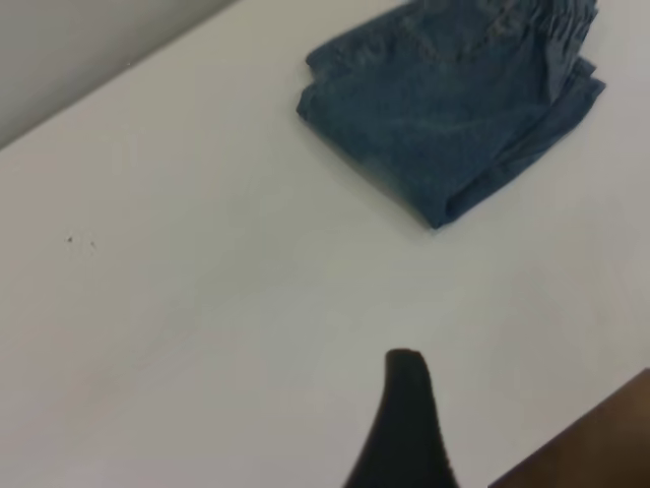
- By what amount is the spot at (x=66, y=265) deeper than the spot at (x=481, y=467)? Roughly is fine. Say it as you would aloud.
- four inches
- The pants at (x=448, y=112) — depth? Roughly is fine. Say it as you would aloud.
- twenty-four inches
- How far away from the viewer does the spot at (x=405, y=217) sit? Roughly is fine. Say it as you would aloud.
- twenty-four inches
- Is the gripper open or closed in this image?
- The gripper's state cannot be determined with certainty, although nothing appears to be held in view.
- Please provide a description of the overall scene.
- A folded dark blue denim garment lies on a plain white surface near the top of the view. A dark, blurred, finger-like shape rises from the bottom edge, and a brown area occupies the lower right corner. A grey area is visible in the upper left corner.
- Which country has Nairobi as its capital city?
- Nairobi is the capital city of Kenya.
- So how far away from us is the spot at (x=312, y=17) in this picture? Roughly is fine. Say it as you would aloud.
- twenty-six inches
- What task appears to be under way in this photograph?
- Possibly folding or handling clothing.
